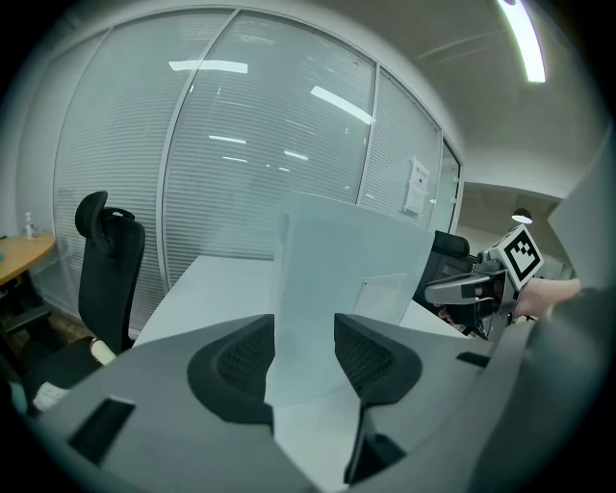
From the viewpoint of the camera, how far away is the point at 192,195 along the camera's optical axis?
0.607 metres

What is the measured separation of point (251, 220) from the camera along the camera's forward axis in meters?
0.756

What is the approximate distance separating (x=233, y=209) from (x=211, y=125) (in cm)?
45.8

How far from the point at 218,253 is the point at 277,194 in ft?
1.517

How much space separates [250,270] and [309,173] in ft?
2.014

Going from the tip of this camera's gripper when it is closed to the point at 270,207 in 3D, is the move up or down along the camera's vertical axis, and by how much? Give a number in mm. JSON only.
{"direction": "up", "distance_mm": 256}

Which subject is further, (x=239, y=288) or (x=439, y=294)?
(x=239, y=288)

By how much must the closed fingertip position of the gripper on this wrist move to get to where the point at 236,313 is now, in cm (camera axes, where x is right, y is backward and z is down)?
(-21.6, -27.4, 15.0)

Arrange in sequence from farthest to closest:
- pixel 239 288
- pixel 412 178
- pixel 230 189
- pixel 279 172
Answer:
pixel 412 178, pixel 279 172, pixel 230 189, pixel 239 288

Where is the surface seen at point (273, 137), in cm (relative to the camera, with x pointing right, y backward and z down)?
(-17.5, -66.5, -57.0)

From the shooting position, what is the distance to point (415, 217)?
4.170ft

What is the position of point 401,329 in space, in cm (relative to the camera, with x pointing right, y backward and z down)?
(5.2, -6.5, 4.7)

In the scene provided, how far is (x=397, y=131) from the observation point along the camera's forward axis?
921 mm

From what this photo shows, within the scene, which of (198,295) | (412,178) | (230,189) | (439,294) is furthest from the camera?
(412,178)

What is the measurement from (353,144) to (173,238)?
3.973 ft

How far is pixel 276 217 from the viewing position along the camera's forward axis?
2.632 feet

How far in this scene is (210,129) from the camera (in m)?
0.538

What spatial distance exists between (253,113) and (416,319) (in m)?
1.238

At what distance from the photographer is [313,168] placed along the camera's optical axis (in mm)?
794

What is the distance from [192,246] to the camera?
2.214ft

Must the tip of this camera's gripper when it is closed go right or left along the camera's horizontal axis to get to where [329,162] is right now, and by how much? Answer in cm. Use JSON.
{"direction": "right", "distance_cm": 13.0}

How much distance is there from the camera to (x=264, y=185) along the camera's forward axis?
72.8 centimetres

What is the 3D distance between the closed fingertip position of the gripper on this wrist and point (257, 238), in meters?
0.746

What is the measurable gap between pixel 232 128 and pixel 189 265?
0.767 m

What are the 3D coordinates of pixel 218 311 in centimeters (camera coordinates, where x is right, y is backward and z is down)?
(-25.8, -37.1, 19.7)

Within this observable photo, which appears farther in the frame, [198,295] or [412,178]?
[412,178]

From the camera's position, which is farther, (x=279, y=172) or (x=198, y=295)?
(x=279, y=172)
